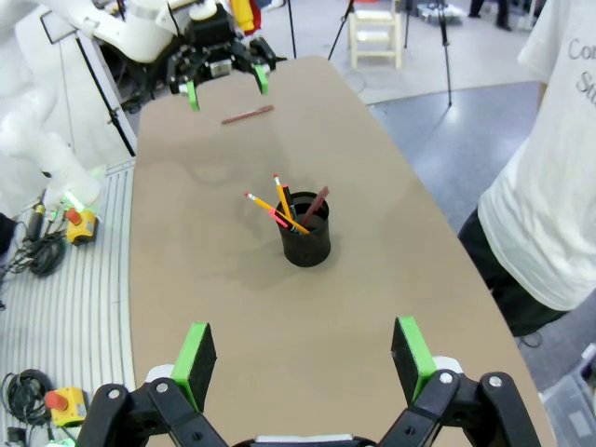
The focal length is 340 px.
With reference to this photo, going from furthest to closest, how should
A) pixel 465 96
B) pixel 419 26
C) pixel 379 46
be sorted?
1. pixel 419 26
2. pixel 379 46
3. pixel 465 96

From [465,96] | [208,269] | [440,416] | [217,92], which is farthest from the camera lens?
[465,96]

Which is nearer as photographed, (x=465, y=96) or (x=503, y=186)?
(x=503, y=186)

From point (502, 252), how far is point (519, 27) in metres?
4.601

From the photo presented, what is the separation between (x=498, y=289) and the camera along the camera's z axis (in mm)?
720

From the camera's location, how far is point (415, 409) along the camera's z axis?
0.268 ft

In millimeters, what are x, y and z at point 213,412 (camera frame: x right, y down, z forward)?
(-126, 264, 444)

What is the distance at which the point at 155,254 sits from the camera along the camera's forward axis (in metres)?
0.618

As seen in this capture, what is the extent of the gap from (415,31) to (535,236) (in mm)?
3448

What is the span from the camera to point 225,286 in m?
0.563

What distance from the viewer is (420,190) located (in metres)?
0.633

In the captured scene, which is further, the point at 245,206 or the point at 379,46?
the point at 379,46

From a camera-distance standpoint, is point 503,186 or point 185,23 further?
point 503,186

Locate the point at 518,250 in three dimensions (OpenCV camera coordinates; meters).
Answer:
(0.442, 0.032, 0.583)

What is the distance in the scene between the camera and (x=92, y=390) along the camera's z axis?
59.8cm

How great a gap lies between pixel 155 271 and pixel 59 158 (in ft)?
1.665

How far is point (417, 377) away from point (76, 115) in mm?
1971

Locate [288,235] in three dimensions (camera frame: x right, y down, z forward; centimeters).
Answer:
(-1.6, 0.2, 51.4)

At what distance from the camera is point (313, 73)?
924 millimetres

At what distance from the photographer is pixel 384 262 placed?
0.557 meters

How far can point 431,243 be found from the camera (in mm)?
565

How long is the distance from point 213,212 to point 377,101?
2.065 m

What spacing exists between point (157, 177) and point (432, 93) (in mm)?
2328
